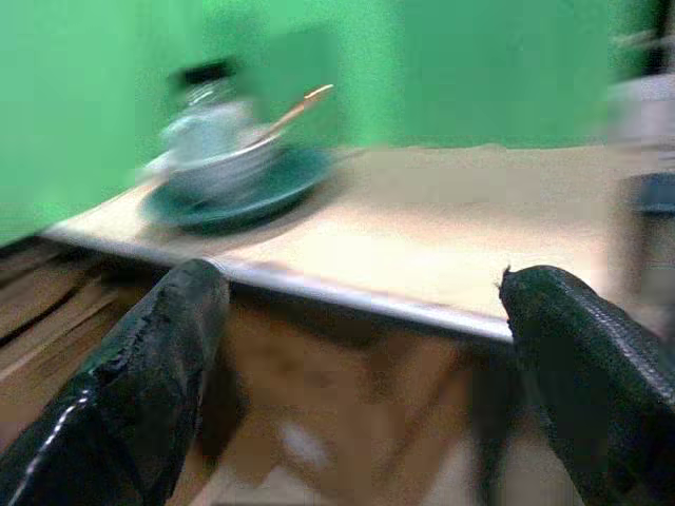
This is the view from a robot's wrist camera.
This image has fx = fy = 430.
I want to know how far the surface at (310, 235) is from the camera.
0.392 m
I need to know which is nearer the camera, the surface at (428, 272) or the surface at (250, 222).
The surface at (428, 272)
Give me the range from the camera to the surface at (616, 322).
0.068 m
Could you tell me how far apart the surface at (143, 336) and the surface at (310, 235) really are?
0.327 m
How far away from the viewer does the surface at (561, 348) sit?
0.075 m
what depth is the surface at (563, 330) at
0.075 m
